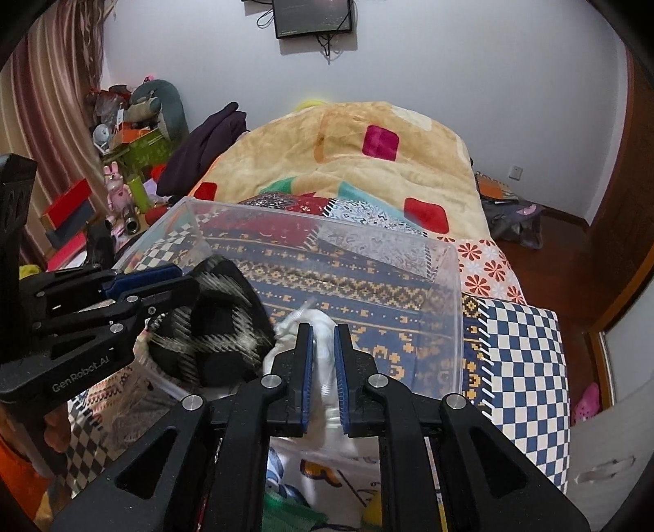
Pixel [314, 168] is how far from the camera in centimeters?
55.0cm.
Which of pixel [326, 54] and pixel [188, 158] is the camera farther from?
Pixel [326, 54].
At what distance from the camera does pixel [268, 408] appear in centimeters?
7.0cm.
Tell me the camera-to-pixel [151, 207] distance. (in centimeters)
86.5cm.
